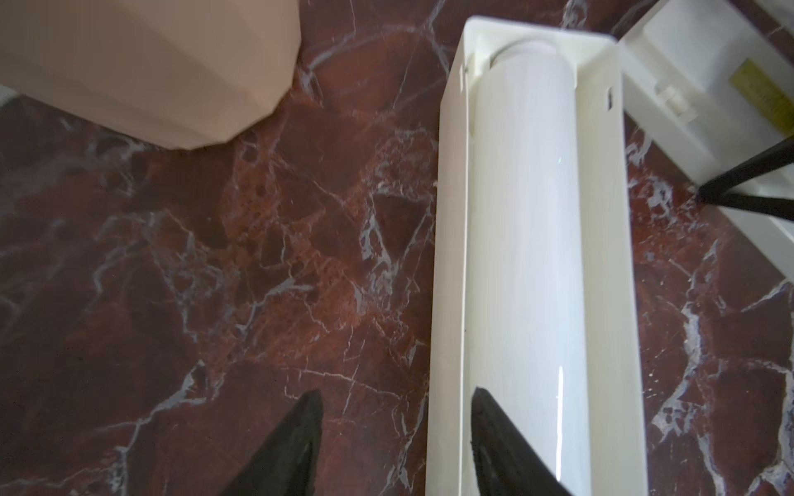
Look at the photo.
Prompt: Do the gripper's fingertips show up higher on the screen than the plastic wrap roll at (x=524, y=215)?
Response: no

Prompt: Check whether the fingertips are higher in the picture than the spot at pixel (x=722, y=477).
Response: yes

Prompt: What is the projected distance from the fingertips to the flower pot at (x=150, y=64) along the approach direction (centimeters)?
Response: 7.2

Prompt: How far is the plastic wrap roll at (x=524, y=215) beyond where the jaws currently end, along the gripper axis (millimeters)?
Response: 68

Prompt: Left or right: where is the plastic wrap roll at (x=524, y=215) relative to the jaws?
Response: right

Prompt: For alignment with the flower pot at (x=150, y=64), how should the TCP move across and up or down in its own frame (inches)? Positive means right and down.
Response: (-4.0, -3.9)

